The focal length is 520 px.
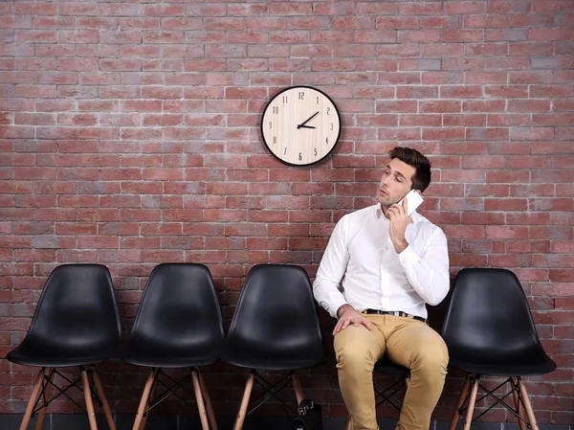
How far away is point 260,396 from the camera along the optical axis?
307 cm

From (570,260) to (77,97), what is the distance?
3013mm

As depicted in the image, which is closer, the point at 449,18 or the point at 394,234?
the point at 394,234

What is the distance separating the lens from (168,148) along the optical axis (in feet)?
9.97

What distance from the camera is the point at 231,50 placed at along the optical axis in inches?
118

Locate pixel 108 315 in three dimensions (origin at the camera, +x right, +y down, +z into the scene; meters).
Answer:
(-0.98, 0.55, 2.82)

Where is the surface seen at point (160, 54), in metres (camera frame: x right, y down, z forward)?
(-0.74, -0.94, 3.03)

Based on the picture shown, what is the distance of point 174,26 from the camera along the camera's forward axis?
3.02m

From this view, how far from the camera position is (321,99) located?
2.97m

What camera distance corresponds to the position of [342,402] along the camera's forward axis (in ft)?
9.91

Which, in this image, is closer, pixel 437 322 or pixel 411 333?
pixel 411 333

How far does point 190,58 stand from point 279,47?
0.53 m

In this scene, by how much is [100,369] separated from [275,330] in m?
1.14

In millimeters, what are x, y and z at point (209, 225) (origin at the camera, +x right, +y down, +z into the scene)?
(-460, 62, 3045)

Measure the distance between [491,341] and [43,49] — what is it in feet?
9.83

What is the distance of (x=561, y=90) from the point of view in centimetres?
292

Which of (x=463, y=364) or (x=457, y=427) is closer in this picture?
(x=463, y=364)

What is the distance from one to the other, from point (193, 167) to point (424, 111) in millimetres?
1378

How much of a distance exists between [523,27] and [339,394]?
2.36 m

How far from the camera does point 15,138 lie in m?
3.05

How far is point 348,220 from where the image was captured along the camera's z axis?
2738 mm
